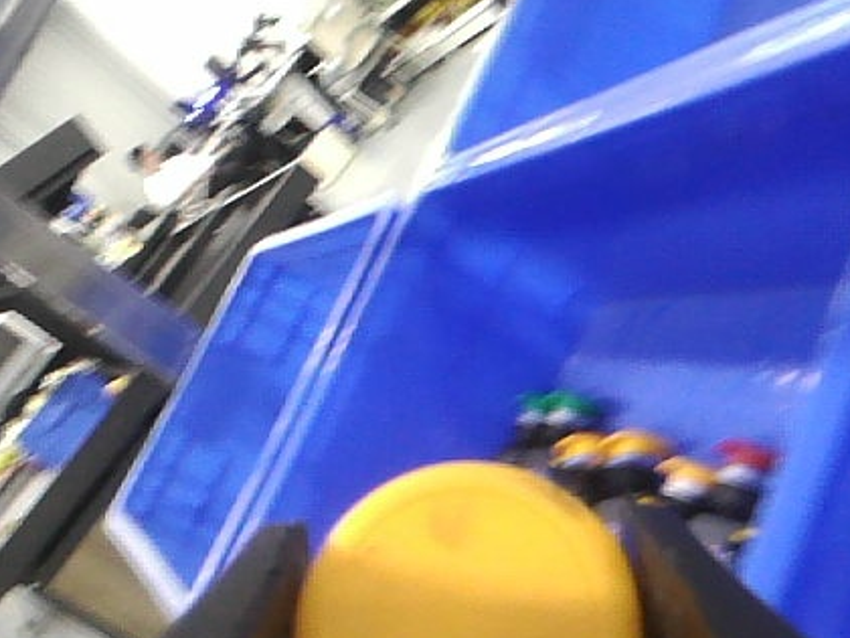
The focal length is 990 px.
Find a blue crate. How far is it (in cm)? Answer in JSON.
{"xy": [264, 345], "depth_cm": 109.0}
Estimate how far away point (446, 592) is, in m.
0.106
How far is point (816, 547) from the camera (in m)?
0.256
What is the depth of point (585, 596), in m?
0.104
